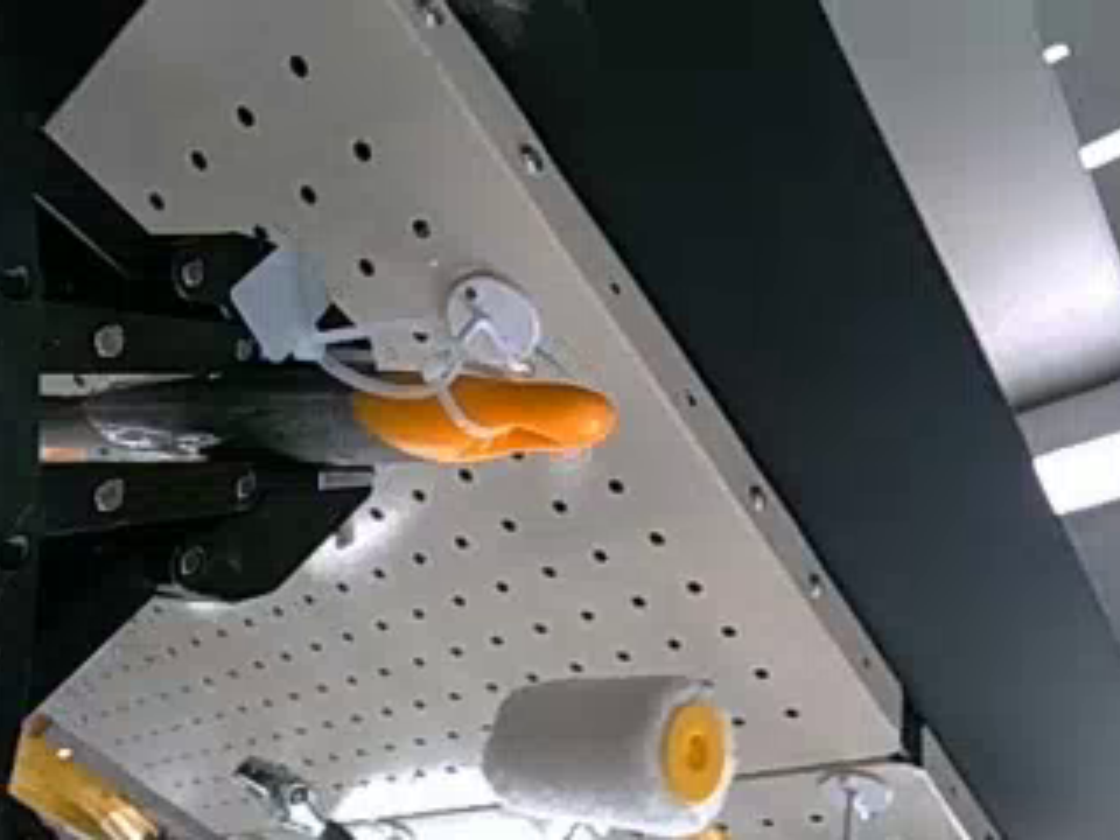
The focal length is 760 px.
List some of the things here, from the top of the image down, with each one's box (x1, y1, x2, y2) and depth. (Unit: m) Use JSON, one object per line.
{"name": "white metal pegboard", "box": [49, 0, 903, 833], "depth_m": 0.237}
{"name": "white paint roller", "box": [483, 676, 735, 836], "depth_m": 0.204}
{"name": "yellow plastic object", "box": [662, 704, 728, 805], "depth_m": 0.214}
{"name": "metal pegboard hook", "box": [819, 770, 892, 840], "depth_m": 0.367}

